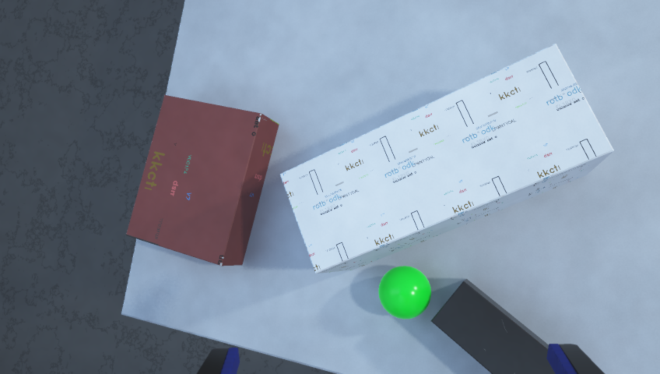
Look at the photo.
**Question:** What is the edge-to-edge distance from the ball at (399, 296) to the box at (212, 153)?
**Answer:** Approx. 12.9 centimeters

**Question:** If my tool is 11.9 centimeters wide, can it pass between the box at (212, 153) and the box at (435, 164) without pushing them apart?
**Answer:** No

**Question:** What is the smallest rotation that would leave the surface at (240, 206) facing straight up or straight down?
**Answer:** Approx. 89 deg

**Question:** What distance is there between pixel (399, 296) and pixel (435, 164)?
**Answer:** Approx. 10.7 centimeters

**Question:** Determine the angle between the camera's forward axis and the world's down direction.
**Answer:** Approx. 20 deg

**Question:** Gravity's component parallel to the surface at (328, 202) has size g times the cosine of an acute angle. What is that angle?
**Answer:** Approx. 90 deg

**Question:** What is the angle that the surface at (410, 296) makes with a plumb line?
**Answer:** Approx. 67 deg

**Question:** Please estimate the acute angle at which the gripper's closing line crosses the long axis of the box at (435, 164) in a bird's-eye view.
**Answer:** Approx. 20 deg

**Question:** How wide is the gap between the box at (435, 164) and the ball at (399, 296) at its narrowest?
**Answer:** Approx. 1.2 centimeters

